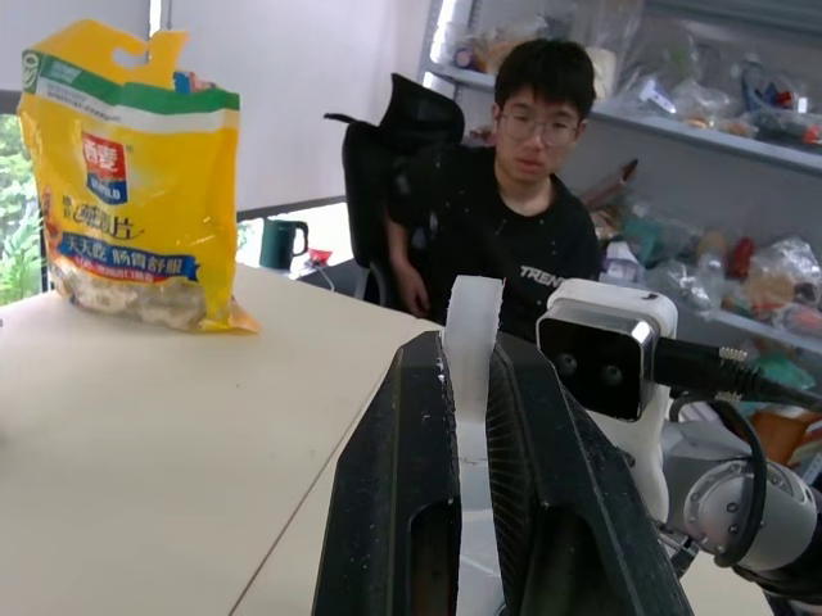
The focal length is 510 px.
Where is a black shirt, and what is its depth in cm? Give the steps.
Position in the image: (446, 198)
Edge pixels: (393, 219), (600, 263)
Size in pixels = √((600 - 393)² + (263 - 219)²) = 212 px
Actual size ≈ 46.4 cm
Distance = focal length × actual size / size in pixels = 510 × 46.4 / 212 = 111.6 cm
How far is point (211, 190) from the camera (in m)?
0.498
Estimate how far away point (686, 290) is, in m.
1.438
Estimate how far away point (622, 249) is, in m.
1.565
